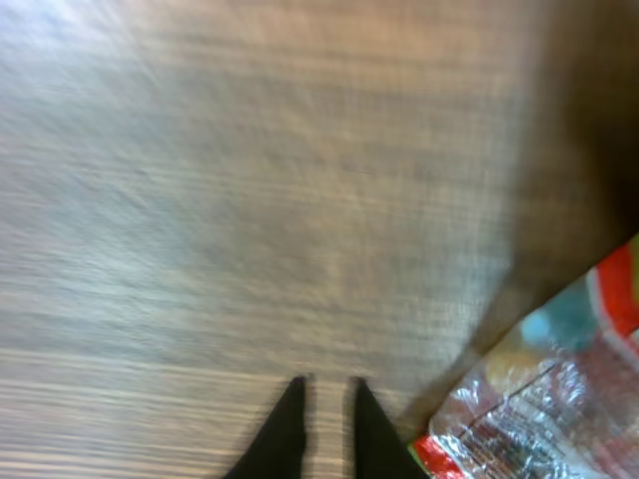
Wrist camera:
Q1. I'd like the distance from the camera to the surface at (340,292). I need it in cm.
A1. Approximately 11cm

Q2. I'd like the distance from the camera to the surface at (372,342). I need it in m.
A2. Approximately 0.12m

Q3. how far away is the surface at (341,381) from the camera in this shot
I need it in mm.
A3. Approximately 125mm

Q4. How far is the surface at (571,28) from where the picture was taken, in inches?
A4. Approximately 3in

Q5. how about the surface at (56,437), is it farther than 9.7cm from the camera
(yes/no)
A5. Yes

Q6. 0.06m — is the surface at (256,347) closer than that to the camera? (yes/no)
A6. No

